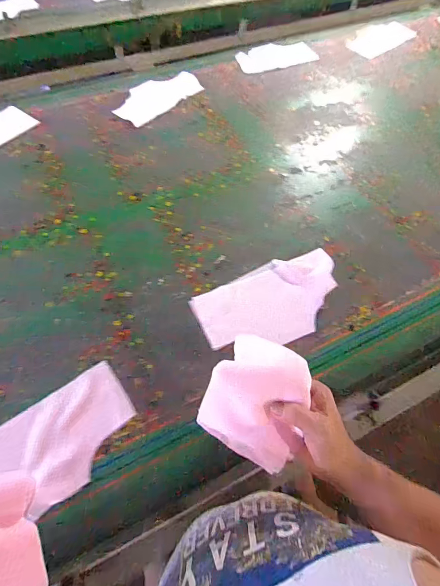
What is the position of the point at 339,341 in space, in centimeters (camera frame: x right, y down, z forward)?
(24.4, 9.7, 71.4)

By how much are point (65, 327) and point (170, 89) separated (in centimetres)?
82.8

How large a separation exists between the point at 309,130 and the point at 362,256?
44.9 cm

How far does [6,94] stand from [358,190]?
3.551 feet

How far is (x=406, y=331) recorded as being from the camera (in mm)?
717

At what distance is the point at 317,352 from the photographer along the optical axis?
69.9cm

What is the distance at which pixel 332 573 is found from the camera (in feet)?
0.937

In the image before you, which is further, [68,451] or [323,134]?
[323,134]

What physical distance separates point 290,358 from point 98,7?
166.2cm

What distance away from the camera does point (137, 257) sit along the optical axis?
0.774 metres

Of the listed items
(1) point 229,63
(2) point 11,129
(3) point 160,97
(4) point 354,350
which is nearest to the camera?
(4) point 354,350

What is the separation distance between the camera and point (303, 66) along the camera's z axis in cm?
117.5

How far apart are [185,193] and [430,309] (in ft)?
2.049

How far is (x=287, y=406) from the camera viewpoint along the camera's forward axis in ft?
1.389

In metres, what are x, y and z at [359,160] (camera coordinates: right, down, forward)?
(0.393, -0.377, 0.959)

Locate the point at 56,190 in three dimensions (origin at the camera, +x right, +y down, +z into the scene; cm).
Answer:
(-41.9, -26.6, 85.9)

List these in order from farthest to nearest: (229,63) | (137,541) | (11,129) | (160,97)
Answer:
1. (229,63)
2. (160,97)
3. (11,129)
4. (137,541)

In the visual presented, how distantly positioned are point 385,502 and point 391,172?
0.835 meters

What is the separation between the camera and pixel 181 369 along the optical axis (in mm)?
669

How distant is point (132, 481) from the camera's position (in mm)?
573

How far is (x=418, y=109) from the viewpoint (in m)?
1.105

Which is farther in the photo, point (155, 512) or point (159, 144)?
point (159, 144)

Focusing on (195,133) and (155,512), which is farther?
(195,133)
